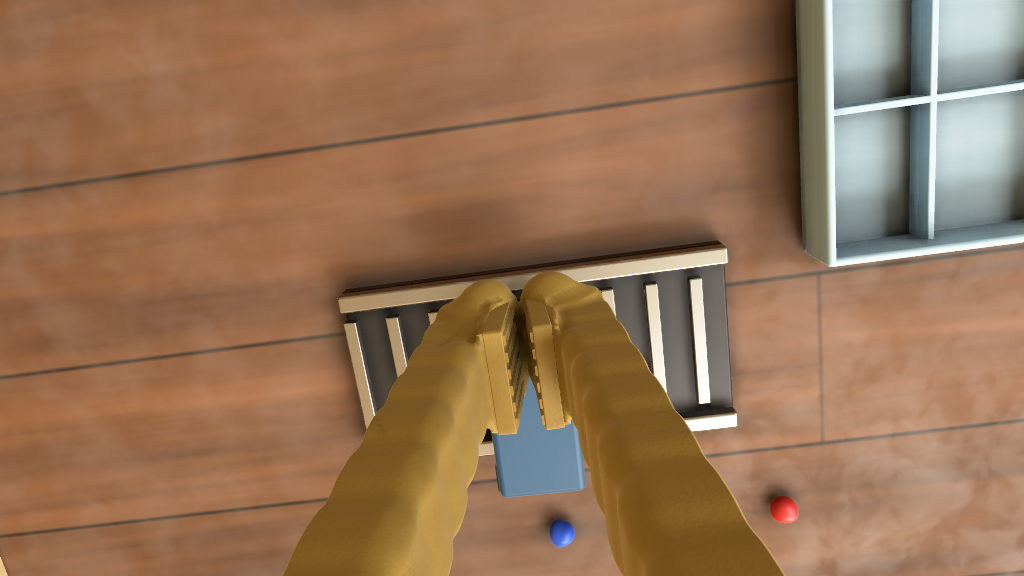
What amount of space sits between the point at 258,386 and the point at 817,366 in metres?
0.37

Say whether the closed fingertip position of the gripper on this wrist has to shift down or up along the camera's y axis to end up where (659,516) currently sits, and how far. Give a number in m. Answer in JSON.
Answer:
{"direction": "down", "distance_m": 0.018}

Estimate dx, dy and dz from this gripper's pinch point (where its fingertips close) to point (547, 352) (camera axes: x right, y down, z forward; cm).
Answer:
(0.6, 0.1, -3.7)

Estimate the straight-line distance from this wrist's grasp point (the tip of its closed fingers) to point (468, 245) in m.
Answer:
0.21

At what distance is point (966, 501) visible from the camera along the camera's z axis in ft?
1.58

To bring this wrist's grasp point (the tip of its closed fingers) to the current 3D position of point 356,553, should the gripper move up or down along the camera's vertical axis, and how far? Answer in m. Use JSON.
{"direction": "down", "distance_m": 0.024}

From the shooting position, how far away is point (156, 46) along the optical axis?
0.41m

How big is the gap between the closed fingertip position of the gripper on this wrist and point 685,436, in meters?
0.11

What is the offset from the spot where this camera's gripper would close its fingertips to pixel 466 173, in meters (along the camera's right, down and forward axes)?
(-0.032, -0.087, 0.194)

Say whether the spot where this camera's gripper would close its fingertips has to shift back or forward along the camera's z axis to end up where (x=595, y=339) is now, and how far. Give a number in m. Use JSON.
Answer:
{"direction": "back", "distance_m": 0.050}

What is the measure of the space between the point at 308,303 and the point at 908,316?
0.39m

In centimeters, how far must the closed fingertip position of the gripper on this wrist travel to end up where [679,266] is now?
21.2

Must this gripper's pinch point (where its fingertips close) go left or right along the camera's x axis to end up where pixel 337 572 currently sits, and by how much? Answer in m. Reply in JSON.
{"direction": "left", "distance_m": 0.030}

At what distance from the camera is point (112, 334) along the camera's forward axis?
46.1 cm

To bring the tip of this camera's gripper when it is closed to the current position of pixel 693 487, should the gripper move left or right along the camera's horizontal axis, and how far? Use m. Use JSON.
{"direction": "right", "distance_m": 0.025}

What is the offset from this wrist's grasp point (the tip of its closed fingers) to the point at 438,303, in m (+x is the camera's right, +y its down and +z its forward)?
(-0.050, -0.007, 0.206)

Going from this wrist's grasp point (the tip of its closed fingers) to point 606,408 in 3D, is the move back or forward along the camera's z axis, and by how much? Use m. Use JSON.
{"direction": "back", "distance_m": 0.089}

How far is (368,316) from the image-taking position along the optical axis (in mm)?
442

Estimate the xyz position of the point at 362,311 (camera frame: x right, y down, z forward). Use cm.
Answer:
(-9.5, 1.5, 44.2)

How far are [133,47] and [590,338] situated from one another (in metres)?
0.37
